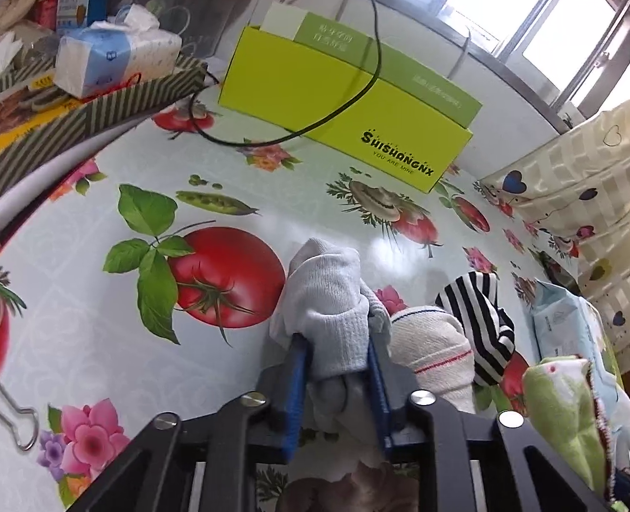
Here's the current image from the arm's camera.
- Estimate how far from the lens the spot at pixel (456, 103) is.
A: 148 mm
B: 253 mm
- B
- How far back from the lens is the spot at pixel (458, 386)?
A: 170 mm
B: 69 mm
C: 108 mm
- C
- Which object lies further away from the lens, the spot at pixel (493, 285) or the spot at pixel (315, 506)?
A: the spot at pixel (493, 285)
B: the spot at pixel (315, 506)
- A
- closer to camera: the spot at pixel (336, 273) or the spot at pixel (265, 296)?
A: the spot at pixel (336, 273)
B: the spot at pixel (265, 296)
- A
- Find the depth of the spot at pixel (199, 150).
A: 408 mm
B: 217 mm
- B
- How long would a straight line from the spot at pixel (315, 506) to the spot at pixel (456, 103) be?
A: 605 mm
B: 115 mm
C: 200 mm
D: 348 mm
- D
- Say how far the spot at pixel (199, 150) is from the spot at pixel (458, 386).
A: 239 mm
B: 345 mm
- A
